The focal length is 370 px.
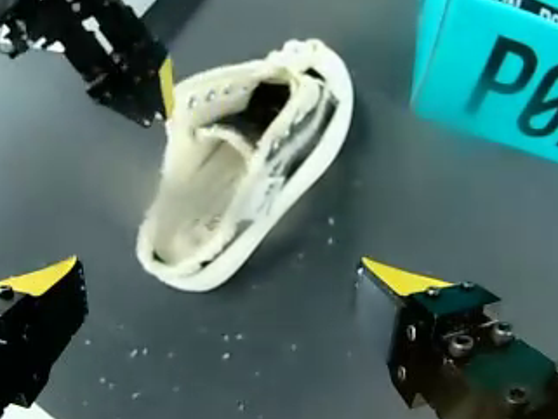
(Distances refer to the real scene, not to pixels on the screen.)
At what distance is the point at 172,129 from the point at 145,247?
0.09 metres

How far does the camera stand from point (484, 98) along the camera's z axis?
0.30 meters

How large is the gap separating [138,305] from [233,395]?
110 mm

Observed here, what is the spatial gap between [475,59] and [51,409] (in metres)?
0.47

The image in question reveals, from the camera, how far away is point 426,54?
306 mm

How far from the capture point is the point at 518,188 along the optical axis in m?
0.32

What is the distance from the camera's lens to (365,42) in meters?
0.40

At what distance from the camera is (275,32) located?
0.41m

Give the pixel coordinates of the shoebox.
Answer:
(551, 98)

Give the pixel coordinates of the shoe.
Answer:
(239,162)

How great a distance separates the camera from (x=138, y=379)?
26.3 centimetres

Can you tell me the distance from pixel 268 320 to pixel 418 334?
0.701 ft

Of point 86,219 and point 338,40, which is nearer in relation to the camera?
point 86,219

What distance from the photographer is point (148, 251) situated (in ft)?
0.85

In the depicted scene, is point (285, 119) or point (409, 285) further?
point (285, 119)

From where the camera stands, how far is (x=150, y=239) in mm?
264

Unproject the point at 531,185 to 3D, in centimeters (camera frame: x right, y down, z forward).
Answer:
(26.4, -1.0, 31.8)

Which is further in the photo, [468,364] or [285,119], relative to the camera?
[285,119]

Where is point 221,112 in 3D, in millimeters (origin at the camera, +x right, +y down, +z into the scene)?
(-46, -78, 287)
